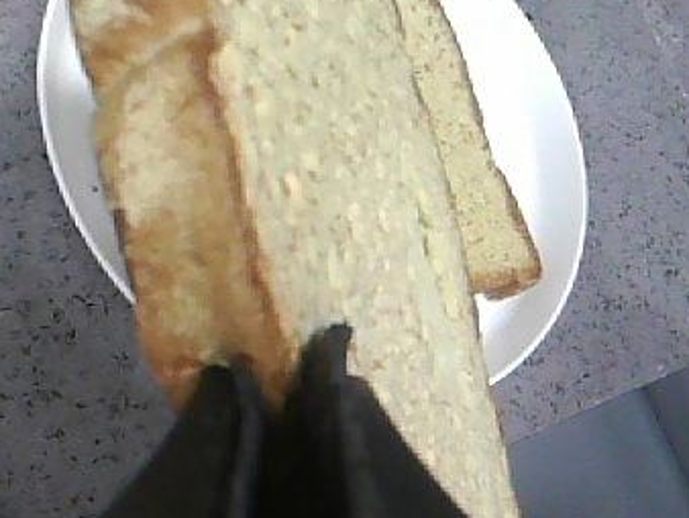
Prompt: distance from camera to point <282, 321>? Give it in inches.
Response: Somewhere near 4.8in.

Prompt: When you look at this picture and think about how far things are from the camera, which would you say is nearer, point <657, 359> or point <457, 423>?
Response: Looks like point <457, 423>.

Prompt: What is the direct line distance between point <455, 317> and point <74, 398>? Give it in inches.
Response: About 4.8in apart.

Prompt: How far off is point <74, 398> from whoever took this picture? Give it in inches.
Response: Around 10.3in.

